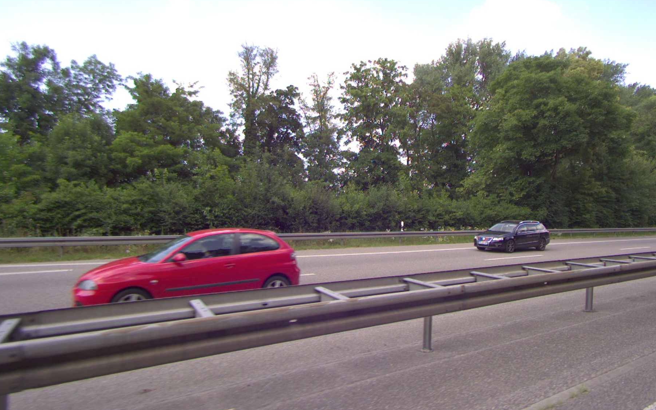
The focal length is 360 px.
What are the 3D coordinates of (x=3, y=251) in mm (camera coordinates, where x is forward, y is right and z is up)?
(12897, -11584, -1584)

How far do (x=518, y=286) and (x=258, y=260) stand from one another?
14.2 ft

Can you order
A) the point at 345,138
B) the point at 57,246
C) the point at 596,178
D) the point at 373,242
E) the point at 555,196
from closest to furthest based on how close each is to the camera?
the point at 57,246 → the point at 373,242 → the point at 555,196 → the point at 596,178 → the point at 345,138

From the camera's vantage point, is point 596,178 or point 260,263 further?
point 596,178

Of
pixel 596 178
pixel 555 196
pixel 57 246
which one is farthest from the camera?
pixel 596 178

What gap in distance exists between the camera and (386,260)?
1312cm

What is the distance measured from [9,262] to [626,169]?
157 feet

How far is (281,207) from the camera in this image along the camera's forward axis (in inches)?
794

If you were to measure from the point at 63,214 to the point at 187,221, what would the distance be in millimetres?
4726

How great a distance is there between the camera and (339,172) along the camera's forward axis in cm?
4445

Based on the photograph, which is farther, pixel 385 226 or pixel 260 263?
pixel 385 226

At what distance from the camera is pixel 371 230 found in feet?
65.3

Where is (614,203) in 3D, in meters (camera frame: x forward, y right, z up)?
(36.70, 29.58, 0.11)

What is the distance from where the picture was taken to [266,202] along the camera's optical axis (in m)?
18.9

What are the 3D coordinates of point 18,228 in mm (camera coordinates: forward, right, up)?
(13861, -11858, -867)

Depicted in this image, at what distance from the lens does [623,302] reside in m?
6.64

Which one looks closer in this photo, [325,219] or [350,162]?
[325,219]

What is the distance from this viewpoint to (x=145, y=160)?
2863 cm

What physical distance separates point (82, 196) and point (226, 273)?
12.6 meters

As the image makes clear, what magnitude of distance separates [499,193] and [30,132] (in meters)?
37.9

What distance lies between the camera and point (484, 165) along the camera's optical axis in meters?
32.5

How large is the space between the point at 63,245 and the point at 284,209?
10209 millimetres

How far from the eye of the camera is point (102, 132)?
29.1 metres
